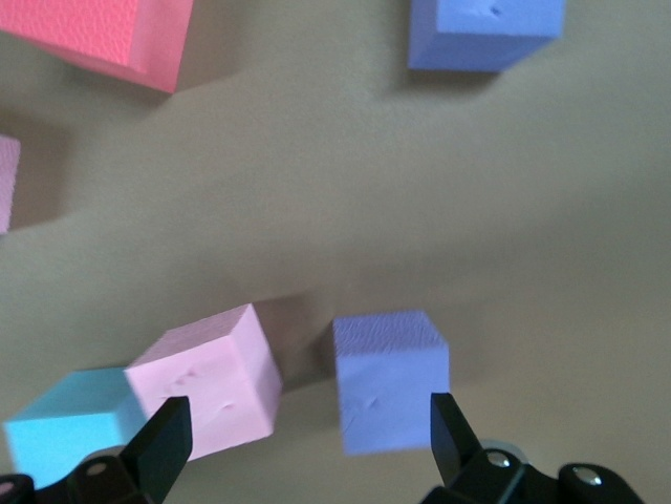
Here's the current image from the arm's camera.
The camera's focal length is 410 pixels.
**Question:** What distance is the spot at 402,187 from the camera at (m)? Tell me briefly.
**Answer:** The spot at 402,187 is at a depth of 0.259 metres.

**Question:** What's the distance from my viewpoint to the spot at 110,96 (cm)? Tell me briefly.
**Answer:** The z-distance from the camera to the spot at 110,96 is 24.3 centimetres.

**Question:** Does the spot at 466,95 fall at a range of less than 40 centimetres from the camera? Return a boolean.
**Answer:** true

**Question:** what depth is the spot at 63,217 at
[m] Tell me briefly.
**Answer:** Measured from the camera, the spot at 63,217 is 0.256 metres away.

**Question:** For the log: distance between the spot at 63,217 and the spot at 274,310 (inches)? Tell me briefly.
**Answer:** The estimated distance from the spot at 274,310 to the spot at 63,217 is 5.8 inches.

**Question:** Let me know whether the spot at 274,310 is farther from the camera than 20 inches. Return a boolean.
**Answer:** false

